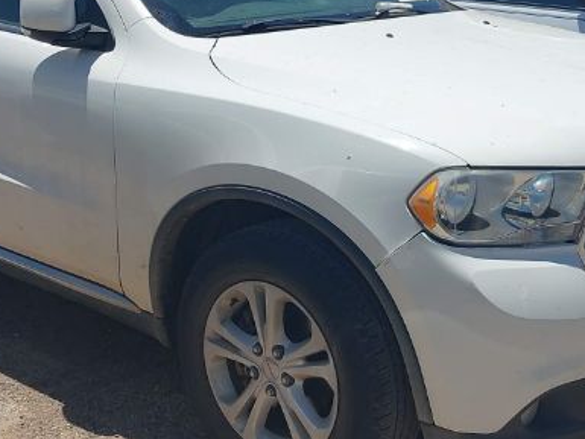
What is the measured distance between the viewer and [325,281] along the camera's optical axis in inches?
112

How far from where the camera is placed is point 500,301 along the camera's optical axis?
2.64 m

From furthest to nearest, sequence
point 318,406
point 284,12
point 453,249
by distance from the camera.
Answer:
point 284,12 > point 318,406 > point 453,249

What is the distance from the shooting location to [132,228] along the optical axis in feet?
11.1

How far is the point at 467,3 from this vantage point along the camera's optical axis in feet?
21.8

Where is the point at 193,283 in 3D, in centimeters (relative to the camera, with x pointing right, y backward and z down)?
(-31, -324, 20)

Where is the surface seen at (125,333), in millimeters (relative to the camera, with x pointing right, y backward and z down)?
(-729, -4515, 495)

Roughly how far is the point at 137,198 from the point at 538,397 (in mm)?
1395

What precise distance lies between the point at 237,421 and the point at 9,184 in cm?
126

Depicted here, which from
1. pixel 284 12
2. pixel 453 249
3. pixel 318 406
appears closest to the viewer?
pixel 453 249

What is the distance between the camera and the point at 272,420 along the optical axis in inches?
130

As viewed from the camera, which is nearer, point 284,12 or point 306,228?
point 306,228

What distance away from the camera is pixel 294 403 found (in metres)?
3.08

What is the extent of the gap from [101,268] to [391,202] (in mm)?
1280

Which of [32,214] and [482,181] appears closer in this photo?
[482,181]

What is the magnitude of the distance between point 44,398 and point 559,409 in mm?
1984

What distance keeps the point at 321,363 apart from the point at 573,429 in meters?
0.71

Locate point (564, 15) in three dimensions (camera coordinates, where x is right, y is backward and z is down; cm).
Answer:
(165, -621, -123)

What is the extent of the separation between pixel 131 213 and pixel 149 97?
388 millimetres

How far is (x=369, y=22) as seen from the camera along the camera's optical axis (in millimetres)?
3828

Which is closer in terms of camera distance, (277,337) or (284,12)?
(277,337)

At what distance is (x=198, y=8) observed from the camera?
355cm

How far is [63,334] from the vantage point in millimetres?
4480
